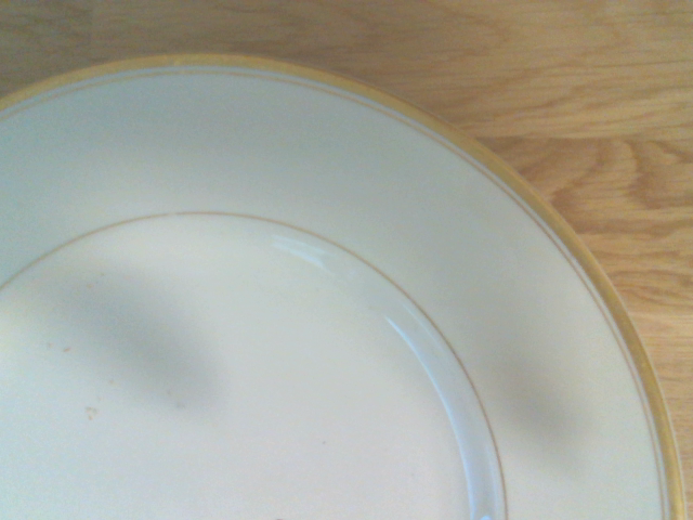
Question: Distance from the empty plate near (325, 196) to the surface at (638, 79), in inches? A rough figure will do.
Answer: 4 in.

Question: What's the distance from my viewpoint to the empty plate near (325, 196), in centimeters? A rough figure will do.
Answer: 18 cm.

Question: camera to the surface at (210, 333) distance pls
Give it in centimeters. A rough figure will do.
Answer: 19 cm.

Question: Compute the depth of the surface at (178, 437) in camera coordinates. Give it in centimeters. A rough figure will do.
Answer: 19 cm.

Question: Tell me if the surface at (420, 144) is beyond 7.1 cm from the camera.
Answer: Yes.

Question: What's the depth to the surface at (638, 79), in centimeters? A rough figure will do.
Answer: 20 cm.

